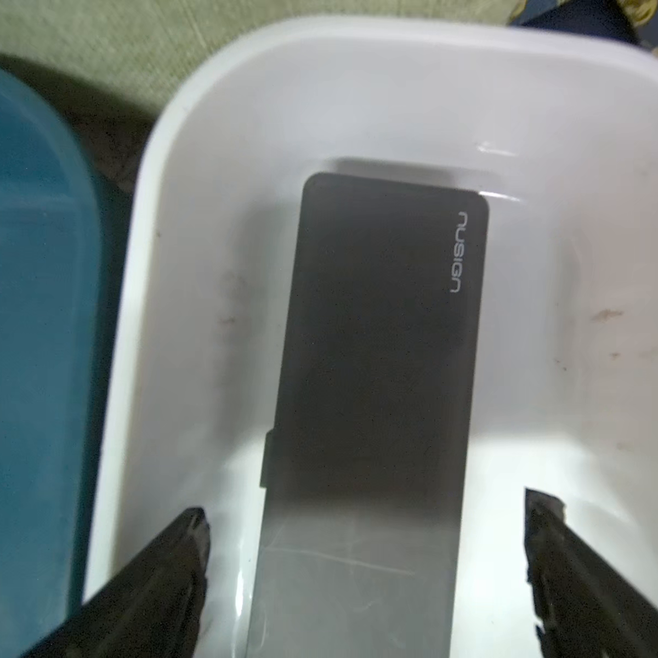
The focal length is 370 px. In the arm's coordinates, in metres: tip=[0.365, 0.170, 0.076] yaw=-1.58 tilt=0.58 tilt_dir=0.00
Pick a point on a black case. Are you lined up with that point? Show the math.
Black case: pixel (380, 354)
Going straight down, the gripper lands at: (368, 492)
Error right in the image ≈ 0.004 m
Error up in the image ≈ 0.044 m
Image right, in the arm's axes = (cos(yaw), sin(yaw)) = (cos(-1.58), sin(-1.58)) = (-0.009, -1.000)
Image up, in the arm's axes = (-sin(yaw), cos(yaw)) = (1.000, -0.009)
Move = error right × image right + error up × image up = 0.004 × (-0.009, -1.000) + 0.044 × (1.000, -0.009) = (0.044, -0.004) m
New position = tip + move = (0.365, 0.170) + (0.044, -0.004) = (0.409, 0.166) m
Distance to move = √(0.044² + (-0.004)²) = 0.044 m
Lined up (within 0.02 m)? 0.044 ≥ 0.02, so no
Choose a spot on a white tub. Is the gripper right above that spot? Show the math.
White tub: pixel (642, 273)
Going straight down, the gripper lands at: (368, 492)
Error right in the image ≈ 0.094 m
Error up in the image ≈ 0.071 m
Image right, in the arm's axes = (cos(yaw), sin(yaw)) = (cos(-1.58), sin(-1.58)) = (-0.009, -1.000)
Image up, in the arm's axes = (-sin(yaw), cos(yaw)) = (1.000, -0.009)
Move = error right × image right + error up × image up = 0.094 × (-0.009, -1.000) + 0.071 × (1.000, -0.009) = (0.070, -0.095) m
New position = tip + move = (0.365, 0.170) + (0.070, -0.095) = (0.435, 0.075) m
Distance to move = √(0.070² + (-0.095)²) = 0.118 m
Lined up (within 0.02 m)? 0.118 ≥ 0.02, so no
